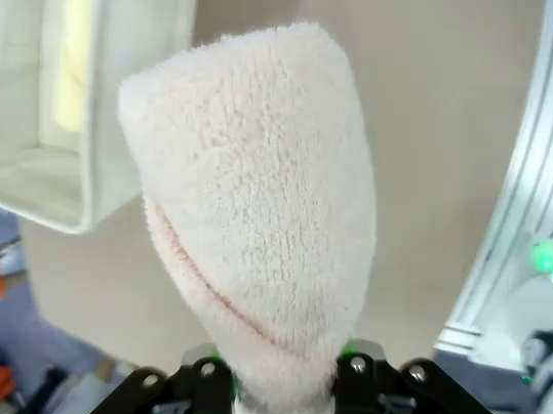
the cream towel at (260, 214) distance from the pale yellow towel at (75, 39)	29.3 centimeters
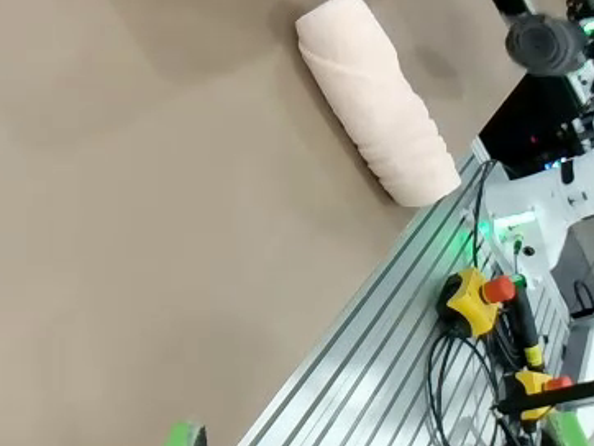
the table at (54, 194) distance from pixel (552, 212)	89.8 centimeters
